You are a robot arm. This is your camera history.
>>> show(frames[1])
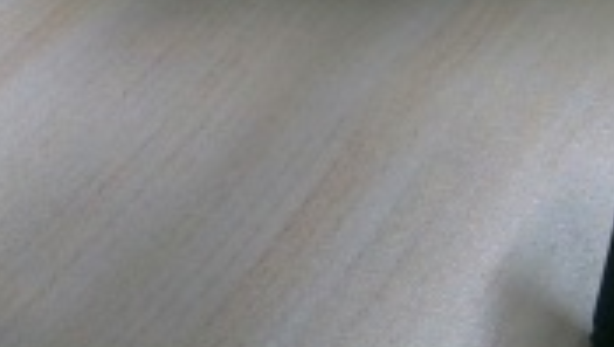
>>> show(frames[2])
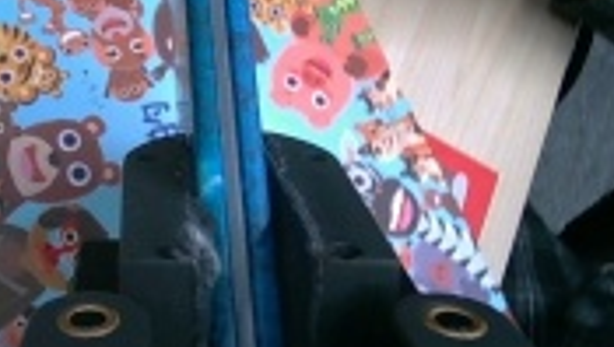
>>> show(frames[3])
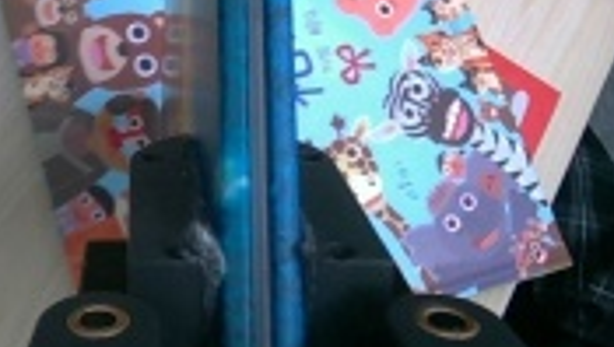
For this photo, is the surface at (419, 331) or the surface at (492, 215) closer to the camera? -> The nearer one is the surface at (419, 331).
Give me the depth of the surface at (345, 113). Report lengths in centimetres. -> The surface at (345, 113) sits about 41.5 cm away.
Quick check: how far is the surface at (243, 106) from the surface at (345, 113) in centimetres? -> It's about 33.4 cm.
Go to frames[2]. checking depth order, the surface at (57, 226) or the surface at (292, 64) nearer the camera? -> The surface at (57, 226).
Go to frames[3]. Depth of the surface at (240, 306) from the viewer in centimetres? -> Roughly 7.8 cm.
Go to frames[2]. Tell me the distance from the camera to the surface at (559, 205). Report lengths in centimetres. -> The surface at (559, 205) sits about 142.8 cm away.
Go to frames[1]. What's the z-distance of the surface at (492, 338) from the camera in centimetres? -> 10.3 cm or so.
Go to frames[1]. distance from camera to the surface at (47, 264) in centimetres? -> Approximately 9.6 cm.
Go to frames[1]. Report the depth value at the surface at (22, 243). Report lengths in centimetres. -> The surface at (22, 243) sits about 9.6 cm away.
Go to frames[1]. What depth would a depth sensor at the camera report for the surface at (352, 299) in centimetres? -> Estimated at 10.2 cm.
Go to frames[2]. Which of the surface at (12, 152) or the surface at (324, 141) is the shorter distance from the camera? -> The closer one is the surface at (12, 152).
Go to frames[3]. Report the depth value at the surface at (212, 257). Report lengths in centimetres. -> 8.2 cm, roughly.
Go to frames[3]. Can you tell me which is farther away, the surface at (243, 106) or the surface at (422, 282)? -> The surface at (422, 282).
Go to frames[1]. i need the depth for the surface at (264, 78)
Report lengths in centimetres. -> The surface at (264, 78) sits about 11.3 cm away.
